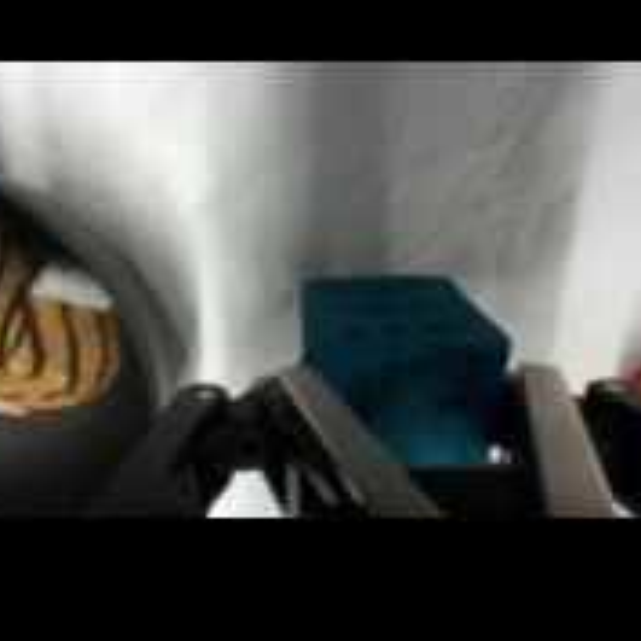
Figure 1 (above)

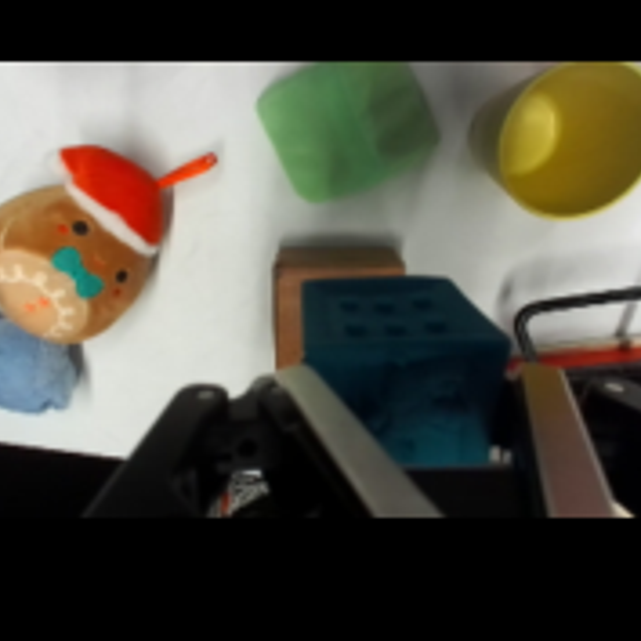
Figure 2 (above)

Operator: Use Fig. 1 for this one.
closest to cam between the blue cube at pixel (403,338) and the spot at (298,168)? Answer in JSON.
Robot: {"estimate": "blue cube at pixel (403,338)"}
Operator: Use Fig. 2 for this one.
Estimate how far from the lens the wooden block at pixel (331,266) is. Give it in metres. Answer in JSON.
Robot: {"estimate_m": 0.293}
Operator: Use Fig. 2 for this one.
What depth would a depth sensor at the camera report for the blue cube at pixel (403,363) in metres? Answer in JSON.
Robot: {"estimate_m": 0.121}
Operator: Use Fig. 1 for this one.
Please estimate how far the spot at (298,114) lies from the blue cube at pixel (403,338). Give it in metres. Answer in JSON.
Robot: {"estimate_m": 0.107}
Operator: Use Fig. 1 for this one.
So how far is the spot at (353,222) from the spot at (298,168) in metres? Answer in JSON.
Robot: {"estimate_m": 0.032}
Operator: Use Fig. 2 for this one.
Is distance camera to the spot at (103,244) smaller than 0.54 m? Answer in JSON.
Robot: {"estimate": true}
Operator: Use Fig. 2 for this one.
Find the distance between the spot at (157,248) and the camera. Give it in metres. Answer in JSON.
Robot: {"estimate_m": 0.298}
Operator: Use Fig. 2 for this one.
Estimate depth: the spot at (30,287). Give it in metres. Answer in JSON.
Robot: {"estimate_m": 0.253}
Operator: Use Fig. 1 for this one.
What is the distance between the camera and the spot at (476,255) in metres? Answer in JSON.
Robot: {"estimate_m": 0.192}
